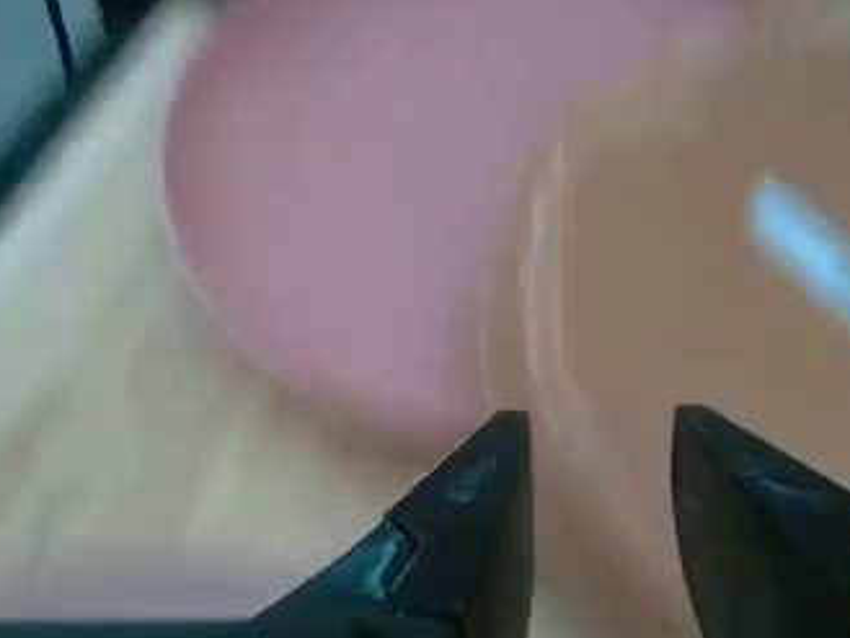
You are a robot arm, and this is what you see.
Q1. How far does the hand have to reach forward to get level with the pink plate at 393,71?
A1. 19 cm

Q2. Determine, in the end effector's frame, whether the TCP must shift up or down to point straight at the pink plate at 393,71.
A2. up

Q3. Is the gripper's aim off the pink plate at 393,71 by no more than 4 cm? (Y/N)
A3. N

